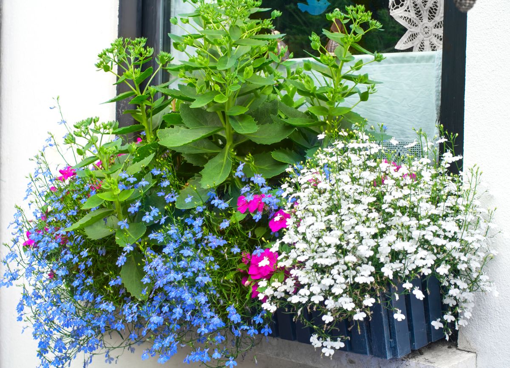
In this photo, of the spot at pixel (395, 16) and the thick green leaf at pixel (184, 135), the one closer to the camera is the thick green leaf at pixel (184, 135).
The pink flower at pixel (262, 264) and the dark blue wooden planter at pixel (378, 326) are 150mm apart.
The estimated distance from the thick green leaf at pixel (184, 135) to the spot at pixel (475, 116) is 371mm.
In camera coordinates, the pink flower at pixel (262, 264) has a depth of 865mm.
